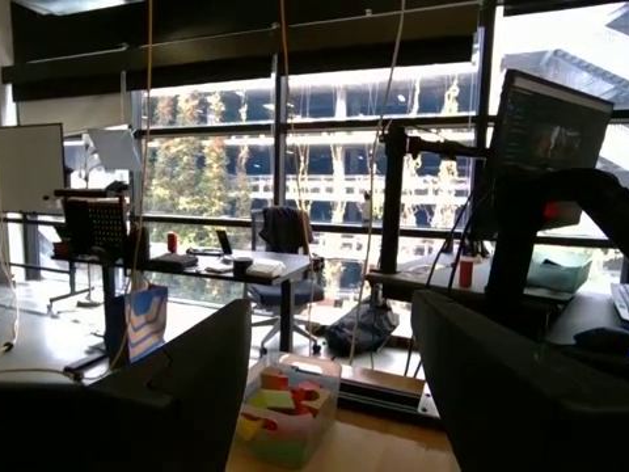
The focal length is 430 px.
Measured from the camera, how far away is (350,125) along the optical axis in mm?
3353

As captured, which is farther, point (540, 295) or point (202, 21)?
point (202, 21)

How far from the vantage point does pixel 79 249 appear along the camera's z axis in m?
2.47

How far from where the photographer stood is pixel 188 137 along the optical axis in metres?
3.72

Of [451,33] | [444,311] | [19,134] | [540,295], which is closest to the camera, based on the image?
[444,311]

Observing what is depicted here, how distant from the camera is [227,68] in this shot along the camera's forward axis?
354.7cm

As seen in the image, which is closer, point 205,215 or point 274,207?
point 274,207

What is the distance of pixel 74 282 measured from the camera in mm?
4240

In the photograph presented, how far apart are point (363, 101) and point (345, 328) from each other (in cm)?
173.3

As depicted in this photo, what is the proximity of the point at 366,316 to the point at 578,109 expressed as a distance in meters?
2.35

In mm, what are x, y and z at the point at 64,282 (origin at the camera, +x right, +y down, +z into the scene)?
(-2752, 512, 4441)

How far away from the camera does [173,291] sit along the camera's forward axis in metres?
3.74

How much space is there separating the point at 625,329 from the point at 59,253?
9.081 ft

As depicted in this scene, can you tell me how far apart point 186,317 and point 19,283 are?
8.122 ft

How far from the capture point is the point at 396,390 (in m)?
0.80

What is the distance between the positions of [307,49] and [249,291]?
6.354 ft

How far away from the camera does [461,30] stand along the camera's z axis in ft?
10.12

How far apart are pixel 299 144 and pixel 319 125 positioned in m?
0.22

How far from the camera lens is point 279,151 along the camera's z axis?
3.51 metres

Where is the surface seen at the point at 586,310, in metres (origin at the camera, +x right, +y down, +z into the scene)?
(0.669, 0.183, 1.091)

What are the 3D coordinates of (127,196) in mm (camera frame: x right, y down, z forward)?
(-1100, -236, 2412)

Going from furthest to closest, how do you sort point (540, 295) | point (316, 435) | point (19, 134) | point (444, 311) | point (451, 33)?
point (19, 134)
point (451, 33)
point (540, 295)
point (316, 435)
point (444, 311)
